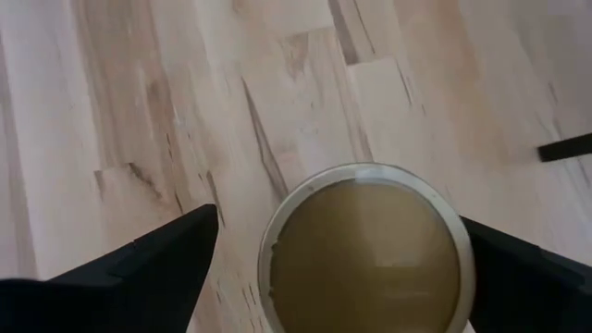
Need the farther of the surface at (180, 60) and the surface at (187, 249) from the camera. surface at (180, 60)
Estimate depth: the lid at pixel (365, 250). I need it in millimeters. 79
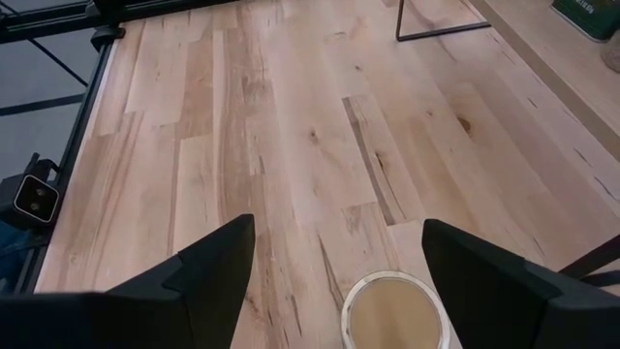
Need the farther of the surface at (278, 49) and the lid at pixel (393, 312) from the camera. surface at (278, 49)
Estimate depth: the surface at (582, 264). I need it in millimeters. 225
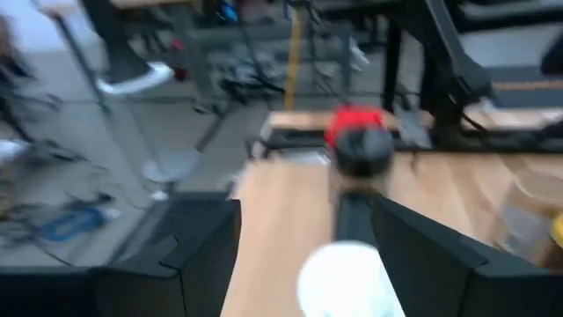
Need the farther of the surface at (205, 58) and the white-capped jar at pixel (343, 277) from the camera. surface at (205, 58)
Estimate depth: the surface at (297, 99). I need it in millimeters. 2685
